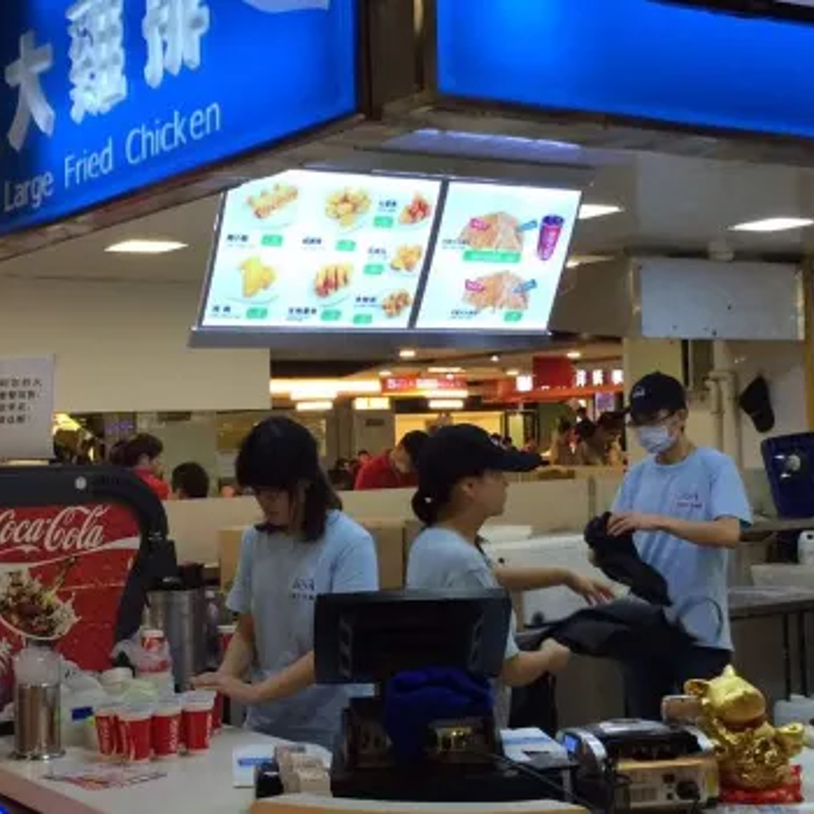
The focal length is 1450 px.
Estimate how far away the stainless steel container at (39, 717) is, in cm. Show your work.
Edges: (39, 684), (38, 760)
True size ≈ 15.0 cm
Size in pixels = √((39 − 38)² + (760 − 684)²) = 76 px
Depth = focal length × true size / size in pixels = 1450 × 15.0 / 76 = 286.2 cm
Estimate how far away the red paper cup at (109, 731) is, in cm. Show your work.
Edges: (105, 705), (110, 757)
True size ≈ 10.0 cm
Size in pixels = √((110 − 105)² + (757 − 705)²) = 52 px
Depth = focal length × true size / size in pixels = 1450 × 10.0 / 52 = 278.8 cm
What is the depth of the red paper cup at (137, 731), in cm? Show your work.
Edges: (134, 708), (136, 762)
True size ≈ 10.3 cm
Size in pixels = √((136 − 134)² + (762 − 708)²) = 54 px
Depth = focal length × true size / size in pixels = 1450 × 10.3 / 54 = 276.6 cm
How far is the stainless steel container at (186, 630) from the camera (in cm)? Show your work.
Edges: (178, 583), (178, 691)
True size ≈ 31.8 cm
Size in pixels = 691 − 583 = 108 px
Depth = focal length × true size / size in pixels = 1450 × 31.8 / 108 = 426.9 cm
